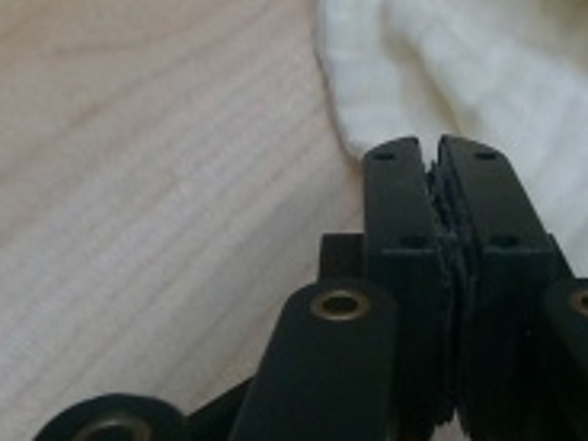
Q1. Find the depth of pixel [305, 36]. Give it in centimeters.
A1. 13.3 centimeters

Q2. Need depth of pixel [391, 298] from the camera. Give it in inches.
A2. 2.9 inches

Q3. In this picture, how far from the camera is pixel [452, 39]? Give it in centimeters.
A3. 10.9 centimeters

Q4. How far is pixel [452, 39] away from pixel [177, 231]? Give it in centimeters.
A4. 5.5 centimeters

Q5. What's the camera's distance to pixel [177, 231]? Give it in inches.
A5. 4.7 inches

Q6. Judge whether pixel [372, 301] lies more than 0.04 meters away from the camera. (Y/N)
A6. Y

